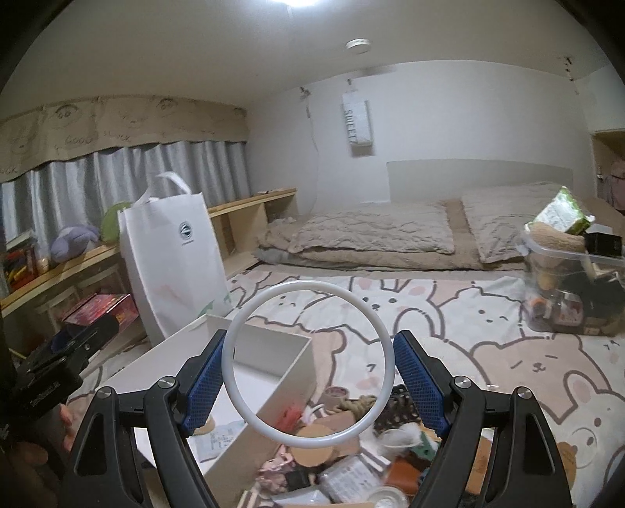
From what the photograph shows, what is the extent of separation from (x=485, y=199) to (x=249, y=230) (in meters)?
1.143

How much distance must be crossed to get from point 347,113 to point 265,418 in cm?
123.6

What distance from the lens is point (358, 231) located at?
931mm

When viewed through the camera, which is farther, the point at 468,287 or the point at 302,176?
the point at 302,176

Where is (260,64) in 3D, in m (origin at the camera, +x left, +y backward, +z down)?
(0.252, -0.793, -0.940)

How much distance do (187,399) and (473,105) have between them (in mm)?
1418

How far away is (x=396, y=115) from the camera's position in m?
1.002

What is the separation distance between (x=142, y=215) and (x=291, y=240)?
664 millimetres

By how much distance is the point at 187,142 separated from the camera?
3.249ft

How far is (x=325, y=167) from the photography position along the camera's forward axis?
127.9cm

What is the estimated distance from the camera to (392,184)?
116.4cm

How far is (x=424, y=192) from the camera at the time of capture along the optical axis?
3.613 feet

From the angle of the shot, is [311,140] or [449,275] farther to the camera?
[311,140]

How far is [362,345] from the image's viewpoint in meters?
0.511

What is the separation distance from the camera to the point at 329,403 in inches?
13.46

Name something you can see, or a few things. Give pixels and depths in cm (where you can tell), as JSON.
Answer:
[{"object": "full clear tub", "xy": [570, 285]}, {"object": "cartoon bedsheet", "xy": [488, 332], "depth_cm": 42.7}, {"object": "white ring", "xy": [227, 365]}, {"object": "white tote bag", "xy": [176, 266], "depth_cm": 50.2}]

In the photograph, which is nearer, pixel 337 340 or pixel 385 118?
pixel 337 340

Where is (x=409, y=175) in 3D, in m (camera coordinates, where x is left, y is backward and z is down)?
(-0.482, -1.105, -0.480)
